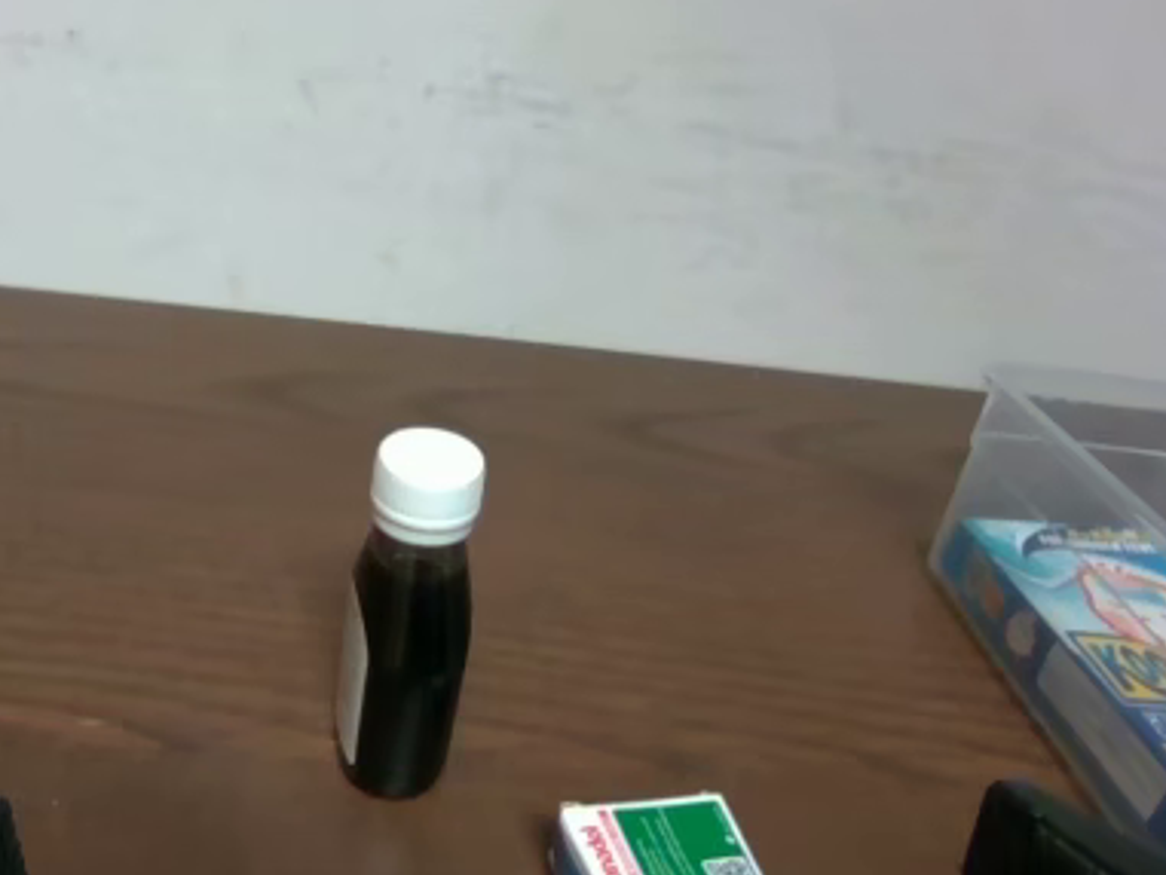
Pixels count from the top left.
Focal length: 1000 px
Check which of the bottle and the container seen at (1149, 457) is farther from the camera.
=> the container
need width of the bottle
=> 1.3 in
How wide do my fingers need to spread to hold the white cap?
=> 1.1 in
